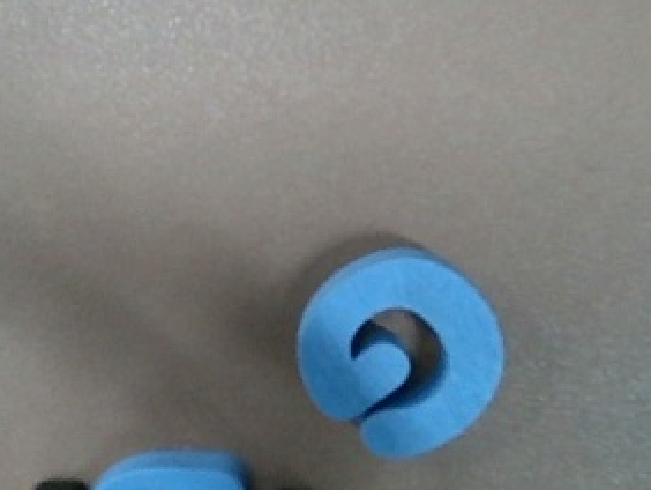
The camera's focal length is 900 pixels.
Operator: Depth estimate for the surface at (12, 437), please.
Robot: 0.152m
Operator: What's the distance from my viewpoint to the surface at (575, 294)?
Robot: 0.153m
Operator: Measure the surface at (128, 431) to the surface at (12, 437), straight line.
Robot: 0.020m
